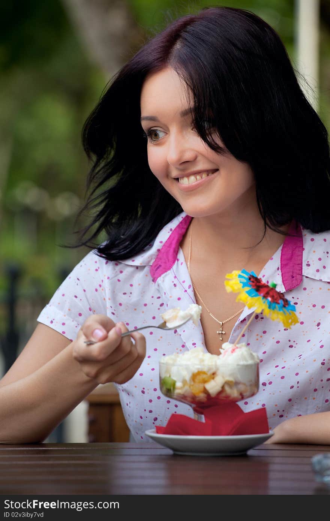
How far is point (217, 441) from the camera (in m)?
1.820
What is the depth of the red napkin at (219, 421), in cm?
184.6
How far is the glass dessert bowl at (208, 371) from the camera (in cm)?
180.5
